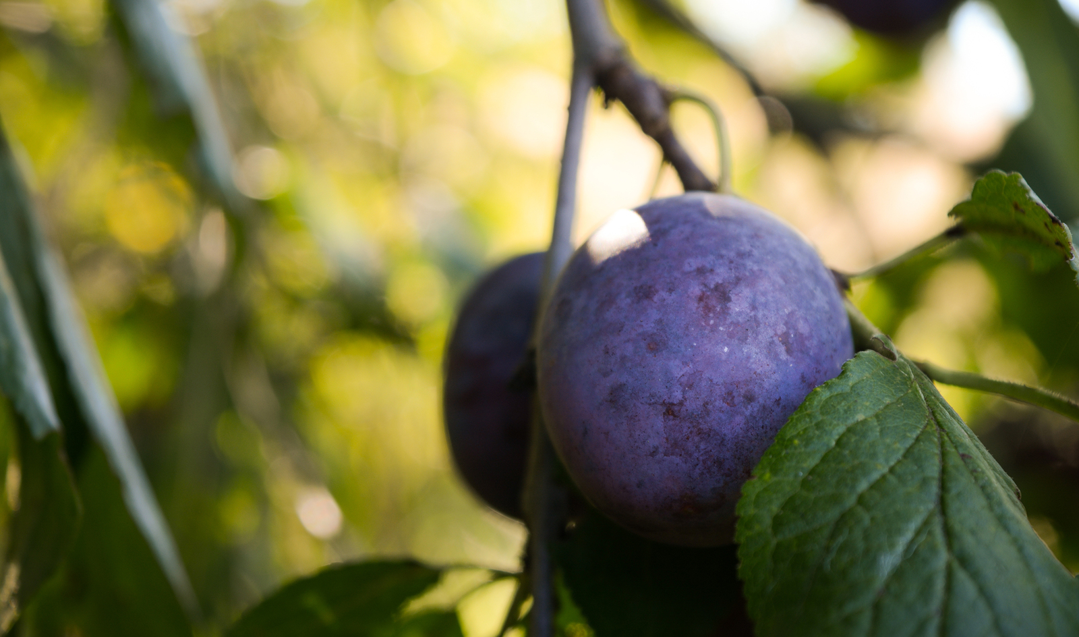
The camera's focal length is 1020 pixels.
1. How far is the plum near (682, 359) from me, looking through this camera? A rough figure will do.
It's about 125 millimeters away.
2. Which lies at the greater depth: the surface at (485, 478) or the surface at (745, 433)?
The surface at (485, 478) is more distant.
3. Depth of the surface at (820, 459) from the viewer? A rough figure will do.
117 millimeters.
